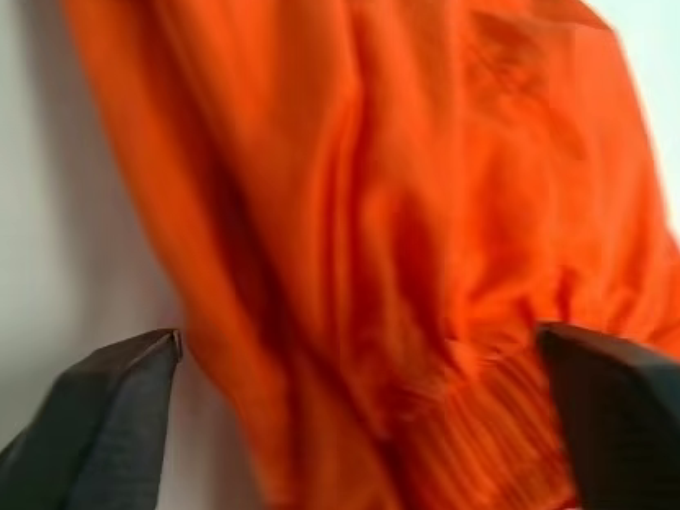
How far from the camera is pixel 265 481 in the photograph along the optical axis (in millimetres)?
99

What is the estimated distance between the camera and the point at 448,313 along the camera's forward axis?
0.346 feet

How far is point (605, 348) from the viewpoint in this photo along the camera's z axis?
0.269ft

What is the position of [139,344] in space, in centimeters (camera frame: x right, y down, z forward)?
(-2.9, 1.3, 9.2)

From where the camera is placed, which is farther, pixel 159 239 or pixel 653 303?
pixel 653 303

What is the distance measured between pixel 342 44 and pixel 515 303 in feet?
0.182

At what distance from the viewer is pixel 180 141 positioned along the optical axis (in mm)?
99

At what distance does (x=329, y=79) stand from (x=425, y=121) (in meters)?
0.020

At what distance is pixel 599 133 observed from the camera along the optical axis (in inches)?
6.15

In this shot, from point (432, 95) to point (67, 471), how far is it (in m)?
0.086

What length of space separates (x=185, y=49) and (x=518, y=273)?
0.232 feet

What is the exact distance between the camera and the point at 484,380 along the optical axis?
0.110 m

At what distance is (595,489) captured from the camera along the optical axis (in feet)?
0.273

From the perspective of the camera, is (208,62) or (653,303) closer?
(208,62)

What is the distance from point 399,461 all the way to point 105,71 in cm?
7.7

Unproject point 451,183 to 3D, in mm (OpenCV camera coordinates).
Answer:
(19, -12, 110)

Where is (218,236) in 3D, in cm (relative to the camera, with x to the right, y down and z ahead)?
(-1.9, -0.3, 9.8)

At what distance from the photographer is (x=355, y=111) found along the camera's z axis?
106mm

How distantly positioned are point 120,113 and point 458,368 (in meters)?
0.067

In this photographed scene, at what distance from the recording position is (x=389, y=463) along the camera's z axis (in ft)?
0.342
